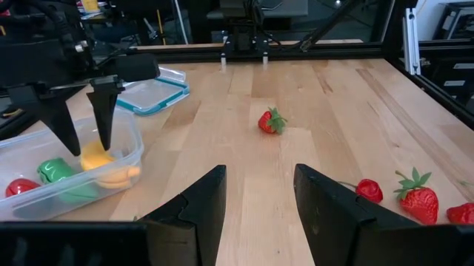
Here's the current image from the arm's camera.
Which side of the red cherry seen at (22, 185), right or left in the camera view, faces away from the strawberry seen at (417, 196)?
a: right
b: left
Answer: b
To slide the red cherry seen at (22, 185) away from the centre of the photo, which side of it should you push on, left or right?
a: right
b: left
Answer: a
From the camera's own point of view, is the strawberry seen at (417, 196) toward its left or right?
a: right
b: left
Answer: a
